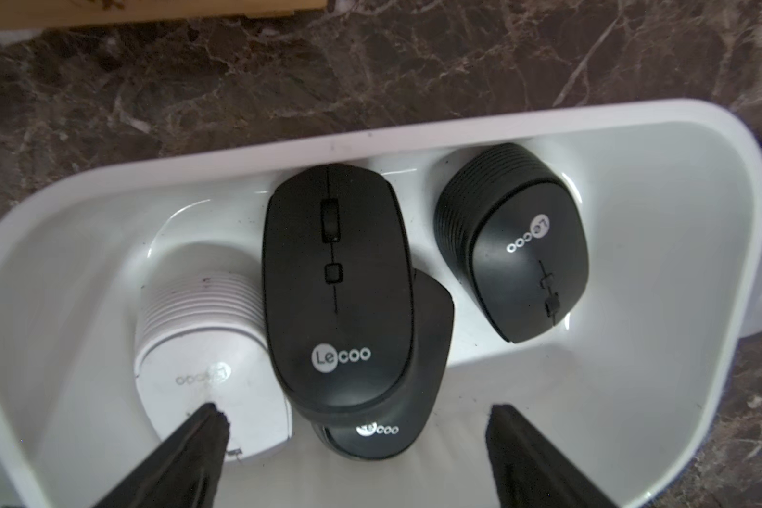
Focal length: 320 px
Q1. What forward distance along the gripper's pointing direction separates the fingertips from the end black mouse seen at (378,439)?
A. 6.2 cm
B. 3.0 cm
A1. B. 3.0 cm

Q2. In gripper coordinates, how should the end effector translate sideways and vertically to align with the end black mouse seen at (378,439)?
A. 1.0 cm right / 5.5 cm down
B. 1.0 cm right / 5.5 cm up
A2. A. 1.0 cm right / 5.5 cm down

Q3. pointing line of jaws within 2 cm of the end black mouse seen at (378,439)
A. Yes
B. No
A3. B. No

